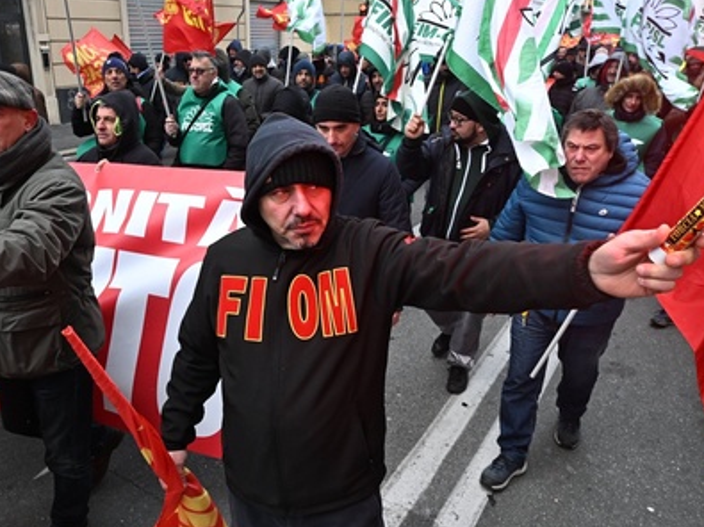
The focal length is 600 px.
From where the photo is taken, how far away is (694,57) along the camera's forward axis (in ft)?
26.1

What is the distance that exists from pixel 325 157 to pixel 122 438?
8.30ft

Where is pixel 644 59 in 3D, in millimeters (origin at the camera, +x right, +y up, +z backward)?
(3597, 2556, -7721)

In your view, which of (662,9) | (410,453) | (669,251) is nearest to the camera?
(669,251)

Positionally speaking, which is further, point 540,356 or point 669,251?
point 540,356

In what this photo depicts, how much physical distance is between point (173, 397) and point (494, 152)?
268 cm

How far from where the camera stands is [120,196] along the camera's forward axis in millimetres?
3429

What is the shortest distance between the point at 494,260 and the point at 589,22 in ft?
30.4

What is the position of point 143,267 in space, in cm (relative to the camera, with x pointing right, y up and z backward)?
(-115, -2, -321)

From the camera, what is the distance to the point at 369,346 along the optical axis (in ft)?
5.94

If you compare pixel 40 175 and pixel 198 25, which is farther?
pixel 198 25

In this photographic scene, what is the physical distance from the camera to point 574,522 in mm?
3149

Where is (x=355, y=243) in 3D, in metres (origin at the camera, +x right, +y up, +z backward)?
(0.00, 0.06, -1.80)

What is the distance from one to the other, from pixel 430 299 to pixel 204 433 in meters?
1.78

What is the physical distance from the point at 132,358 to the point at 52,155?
1.19m

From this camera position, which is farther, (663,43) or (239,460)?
(663,43)

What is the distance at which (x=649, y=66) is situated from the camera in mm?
8111

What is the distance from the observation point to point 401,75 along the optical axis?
530 centimetres

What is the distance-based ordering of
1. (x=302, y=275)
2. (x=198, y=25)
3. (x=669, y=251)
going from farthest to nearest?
(x=198, y=25) → (x=302, y=275) → (x=669, y=251)

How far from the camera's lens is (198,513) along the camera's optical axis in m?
2.11

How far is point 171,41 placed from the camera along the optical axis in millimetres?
6260

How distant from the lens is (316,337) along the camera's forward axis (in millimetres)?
1757

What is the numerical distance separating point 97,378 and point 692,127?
1.82 meters
